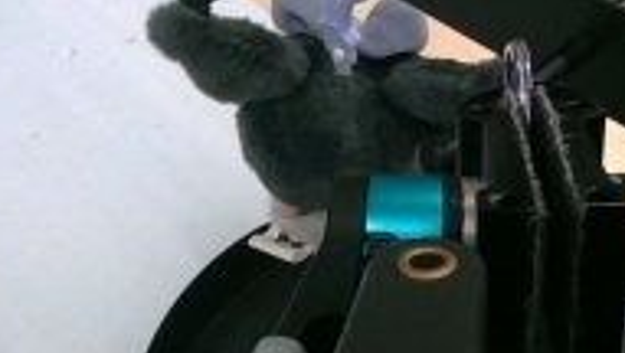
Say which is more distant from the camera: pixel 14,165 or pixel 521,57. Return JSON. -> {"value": "pixel 14,165"}
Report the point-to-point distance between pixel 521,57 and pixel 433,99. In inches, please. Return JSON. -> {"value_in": 2.8}
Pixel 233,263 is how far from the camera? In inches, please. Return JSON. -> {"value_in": 11.7}
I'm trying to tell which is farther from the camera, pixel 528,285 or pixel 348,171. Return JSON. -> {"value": "pixel 348,171"}
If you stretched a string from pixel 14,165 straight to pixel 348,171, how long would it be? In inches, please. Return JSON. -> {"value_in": 9.1}
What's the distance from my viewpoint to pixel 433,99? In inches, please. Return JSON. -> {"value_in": 7.4}
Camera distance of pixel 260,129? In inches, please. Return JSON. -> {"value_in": 8.3}
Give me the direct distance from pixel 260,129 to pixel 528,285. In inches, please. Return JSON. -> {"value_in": 5.5}
